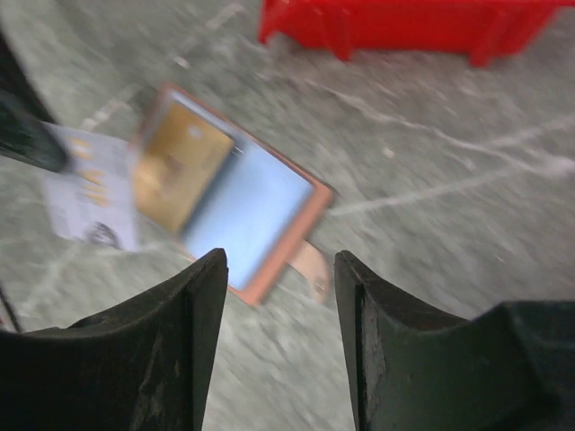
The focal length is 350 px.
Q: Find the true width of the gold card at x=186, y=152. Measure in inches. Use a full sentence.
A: The gold card at x=186, y=152 is roughly 2.2 inches across.
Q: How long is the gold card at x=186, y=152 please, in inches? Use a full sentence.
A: Along its longest axis, the gold card at x=186, y=152 measures 3.4 inches.
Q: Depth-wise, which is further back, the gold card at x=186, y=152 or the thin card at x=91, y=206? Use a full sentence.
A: For the gold card at x=186, y=152 versus the thin card at x=91, y=206, the deeper object is the gold card.
